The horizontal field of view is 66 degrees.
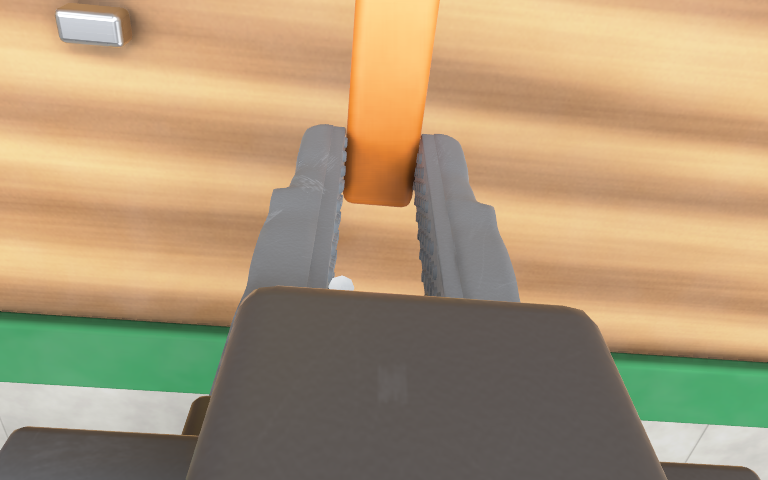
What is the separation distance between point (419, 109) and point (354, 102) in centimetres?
1.7

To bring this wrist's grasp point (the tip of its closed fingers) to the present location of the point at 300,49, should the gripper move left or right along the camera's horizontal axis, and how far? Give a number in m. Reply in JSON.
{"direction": "left", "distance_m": 0.035}

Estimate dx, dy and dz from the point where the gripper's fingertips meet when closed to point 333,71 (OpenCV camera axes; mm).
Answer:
(-21, -51, 94)

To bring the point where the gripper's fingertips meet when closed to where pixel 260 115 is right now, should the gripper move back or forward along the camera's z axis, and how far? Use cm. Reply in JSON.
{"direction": "forward", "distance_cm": 10.5}

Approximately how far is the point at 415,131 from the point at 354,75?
22 mm

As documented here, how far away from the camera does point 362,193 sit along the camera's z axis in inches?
6.59

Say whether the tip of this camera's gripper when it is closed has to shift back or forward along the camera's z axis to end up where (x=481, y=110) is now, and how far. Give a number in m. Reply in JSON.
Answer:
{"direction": "forward", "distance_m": 0.104}

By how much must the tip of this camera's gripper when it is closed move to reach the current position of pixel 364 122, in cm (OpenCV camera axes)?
(-0.4, -0.7, -1.2)

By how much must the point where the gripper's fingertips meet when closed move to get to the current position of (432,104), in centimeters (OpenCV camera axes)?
(2.3, -3.8, 10.2)

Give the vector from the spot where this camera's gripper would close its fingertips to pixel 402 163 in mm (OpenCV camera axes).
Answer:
(6, 2, -5)

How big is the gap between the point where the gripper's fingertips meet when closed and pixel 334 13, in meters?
0.109

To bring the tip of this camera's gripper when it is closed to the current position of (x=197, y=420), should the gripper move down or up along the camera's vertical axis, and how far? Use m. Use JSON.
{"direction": "down", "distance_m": 0.046}

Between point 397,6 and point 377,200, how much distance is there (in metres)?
0.053

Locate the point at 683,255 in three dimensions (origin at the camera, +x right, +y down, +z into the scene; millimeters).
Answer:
(160, 8, 317)

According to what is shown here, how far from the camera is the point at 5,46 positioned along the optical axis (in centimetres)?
25.4

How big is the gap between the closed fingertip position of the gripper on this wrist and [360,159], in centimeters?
0.8

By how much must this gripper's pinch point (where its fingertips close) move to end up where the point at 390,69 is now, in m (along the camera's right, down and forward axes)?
(0.002, -0.019, -0.019)

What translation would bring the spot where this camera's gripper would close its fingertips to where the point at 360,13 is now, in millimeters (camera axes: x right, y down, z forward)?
(-5, -30, -26)

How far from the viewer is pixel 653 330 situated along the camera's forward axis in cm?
34.7

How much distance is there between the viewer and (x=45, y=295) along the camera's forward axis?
33.1 centimetres
